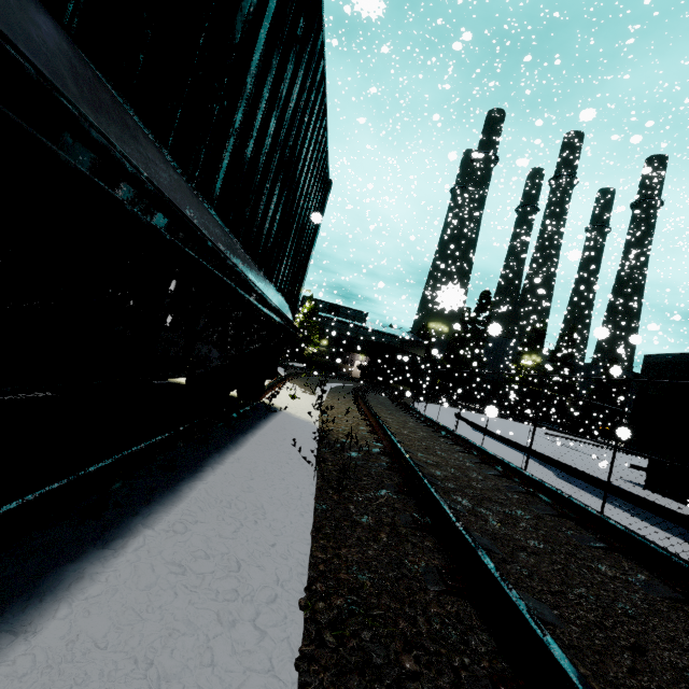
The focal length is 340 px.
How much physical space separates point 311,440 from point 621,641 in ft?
11.4

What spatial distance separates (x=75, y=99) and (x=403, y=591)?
232cm

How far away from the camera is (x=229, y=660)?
1.20 meters

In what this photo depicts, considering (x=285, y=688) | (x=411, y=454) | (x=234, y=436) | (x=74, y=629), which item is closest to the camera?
(x=74, y=629)

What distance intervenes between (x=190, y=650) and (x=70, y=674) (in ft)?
1.11

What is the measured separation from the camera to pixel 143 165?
111 cm

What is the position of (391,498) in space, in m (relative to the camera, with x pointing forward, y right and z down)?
(3.09, 0.42, 1.38)

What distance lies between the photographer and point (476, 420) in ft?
65.3

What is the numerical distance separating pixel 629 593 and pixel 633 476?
12.4 m

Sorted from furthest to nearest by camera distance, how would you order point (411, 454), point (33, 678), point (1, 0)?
point (411, 454)
point (33, 678)
point (1, 0)

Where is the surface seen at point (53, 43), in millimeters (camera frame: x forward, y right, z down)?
(798, -675, -697)

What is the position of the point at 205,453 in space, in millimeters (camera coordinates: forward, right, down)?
(2832, -1146, 898)

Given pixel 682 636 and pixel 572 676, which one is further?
pixel 682 636

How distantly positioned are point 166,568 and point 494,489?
4289mm

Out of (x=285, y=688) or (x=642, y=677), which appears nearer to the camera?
(x=285, y=688)

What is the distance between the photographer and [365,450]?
4.78 meters

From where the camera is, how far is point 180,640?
3.87ft

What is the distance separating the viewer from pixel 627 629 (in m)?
2.03

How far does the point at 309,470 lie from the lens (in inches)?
138

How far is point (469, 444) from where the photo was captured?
7324 millimetres

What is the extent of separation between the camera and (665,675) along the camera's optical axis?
1.71 meters

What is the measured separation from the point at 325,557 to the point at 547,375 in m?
6.75
